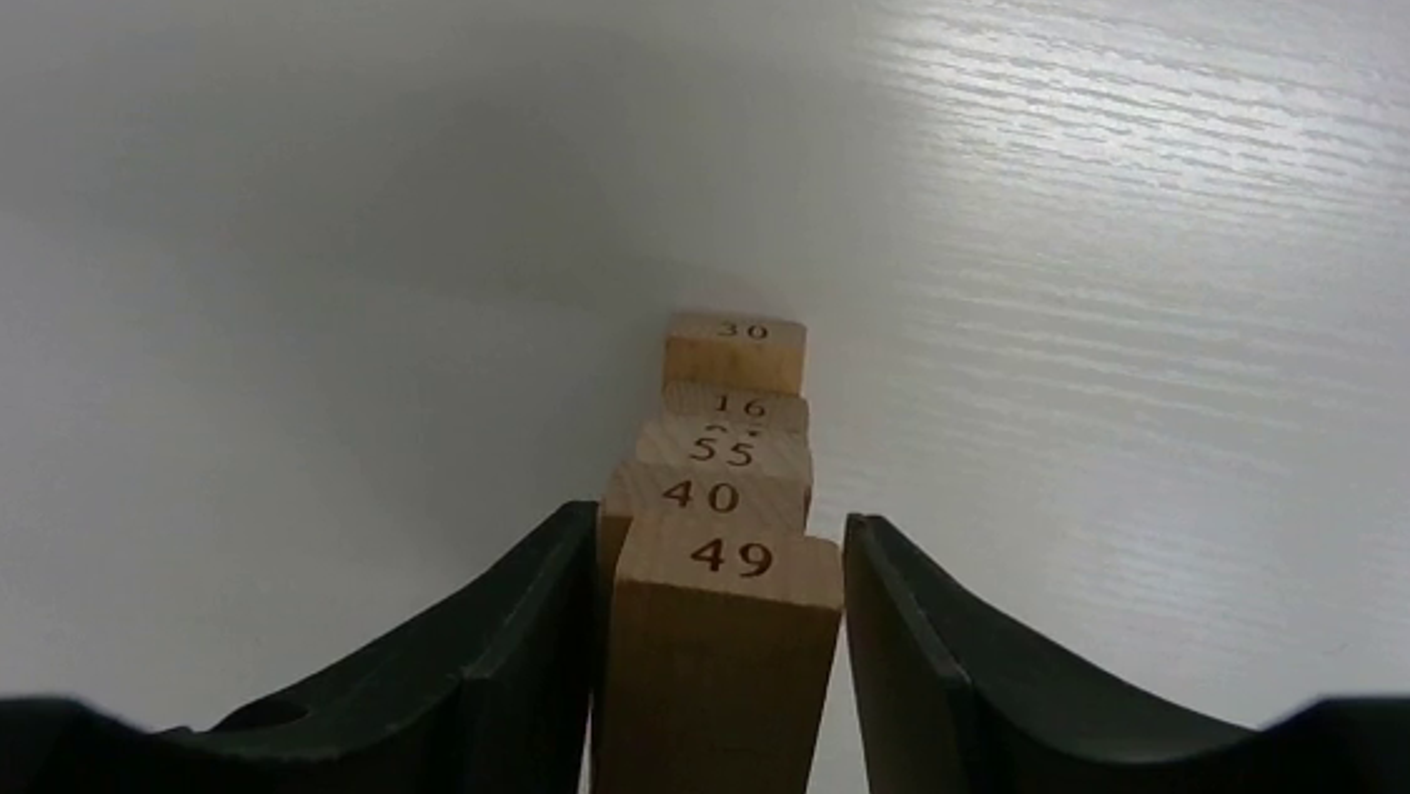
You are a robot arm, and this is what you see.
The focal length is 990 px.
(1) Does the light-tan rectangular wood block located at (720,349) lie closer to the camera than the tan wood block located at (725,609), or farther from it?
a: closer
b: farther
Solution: b
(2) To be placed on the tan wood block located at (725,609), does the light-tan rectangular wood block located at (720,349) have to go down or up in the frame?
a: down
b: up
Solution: a
